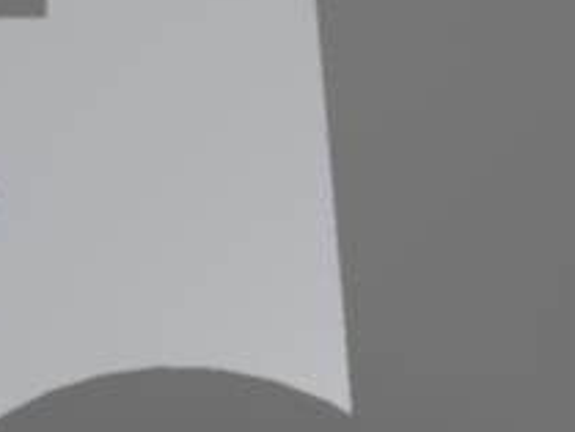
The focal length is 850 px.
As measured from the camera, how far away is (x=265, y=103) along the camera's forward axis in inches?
4.34

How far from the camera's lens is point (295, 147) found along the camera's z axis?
111 mm

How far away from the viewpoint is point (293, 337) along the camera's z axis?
116 millimetres

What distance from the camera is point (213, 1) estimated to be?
10.8cm

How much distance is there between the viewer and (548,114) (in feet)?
0.346

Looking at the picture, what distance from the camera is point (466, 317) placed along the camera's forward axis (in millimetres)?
113

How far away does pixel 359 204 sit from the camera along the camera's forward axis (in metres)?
0.111
